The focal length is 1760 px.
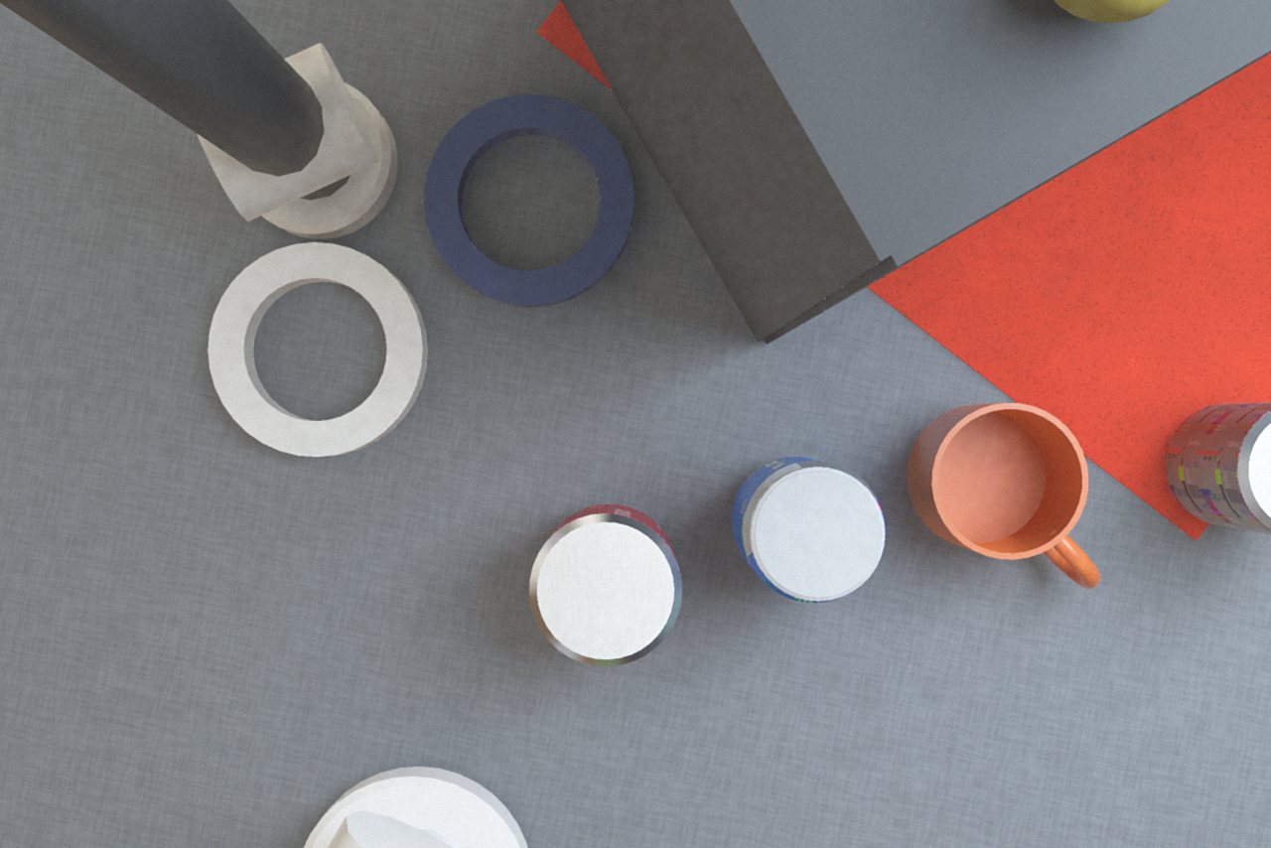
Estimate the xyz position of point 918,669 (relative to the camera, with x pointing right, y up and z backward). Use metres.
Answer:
(0.154, -0.134, -0.956)

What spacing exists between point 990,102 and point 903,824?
570 millimetres

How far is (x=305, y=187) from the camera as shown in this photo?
2.776 feet

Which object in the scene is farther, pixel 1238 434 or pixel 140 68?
pixel 1238 434

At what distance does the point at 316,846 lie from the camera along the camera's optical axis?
92.1 cm

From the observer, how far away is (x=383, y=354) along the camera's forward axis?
0.956 m

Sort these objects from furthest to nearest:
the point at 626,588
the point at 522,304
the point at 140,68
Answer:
the point at 522,304 > the point at 626,588 > the point at 140,68

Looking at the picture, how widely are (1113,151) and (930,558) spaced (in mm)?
242

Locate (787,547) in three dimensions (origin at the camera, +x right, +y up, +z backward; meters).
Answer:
(0.072, -0.058, -0.830)

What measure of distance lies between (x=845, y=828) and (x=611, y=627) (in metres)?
0.207

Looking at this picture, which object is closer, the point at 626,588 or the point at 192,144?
the point at 626,588

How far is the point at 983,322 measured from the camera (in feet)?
3.130

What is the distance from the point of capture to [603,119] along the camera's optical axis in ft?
3.137

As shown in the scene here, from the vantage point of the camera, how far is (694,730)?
0.956 metres

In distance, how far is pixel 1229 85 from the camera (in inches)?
37.55

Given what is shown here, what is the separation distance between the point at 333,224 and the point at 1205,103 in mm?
474

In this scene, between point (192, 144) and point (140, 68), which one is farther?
point (192, 144)

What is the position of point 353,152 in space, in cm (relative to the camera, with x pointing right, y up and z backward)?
(-13.4, 12.9, -83.7)

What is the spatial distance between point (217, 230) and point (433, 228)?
0.122m

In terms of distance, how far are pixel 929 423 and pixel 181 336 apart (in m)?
0.410

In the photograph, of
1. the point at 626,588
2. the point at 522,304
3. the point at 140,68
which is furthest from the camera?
the point at 522,304

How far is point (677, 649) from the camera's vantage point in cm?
95.6

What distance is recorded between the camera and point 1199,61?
1.567ft
